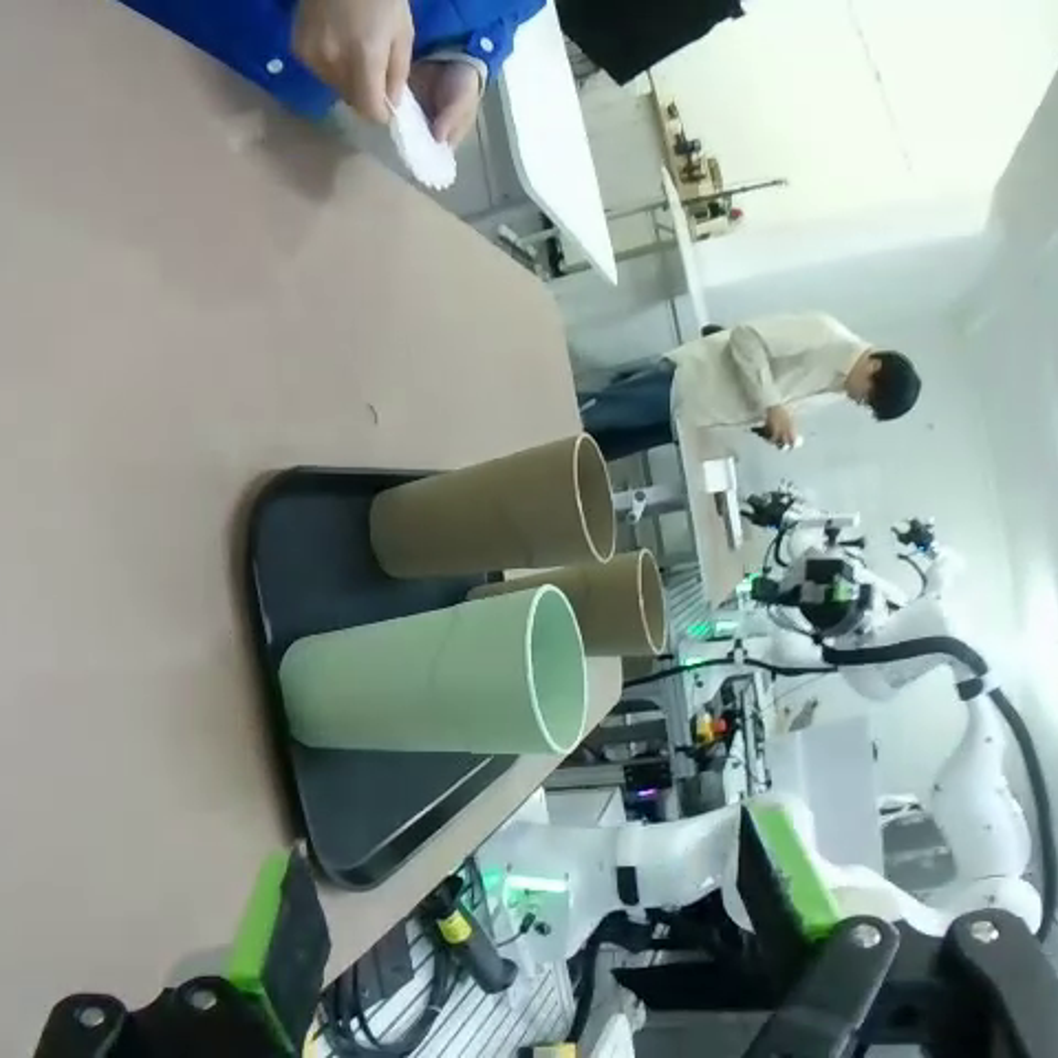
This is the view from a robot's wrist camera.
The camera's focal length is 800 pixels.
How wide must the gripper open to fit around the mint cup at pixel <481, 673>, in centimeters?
That'd be about 7.2 cm.

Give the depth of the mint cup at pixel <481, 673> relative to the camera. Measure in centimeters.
The camera is 37.3 cm from the mint cup at pixel <481, 673>.

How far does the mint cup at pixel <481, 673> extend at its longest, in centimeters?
Probably 17.0 cm.

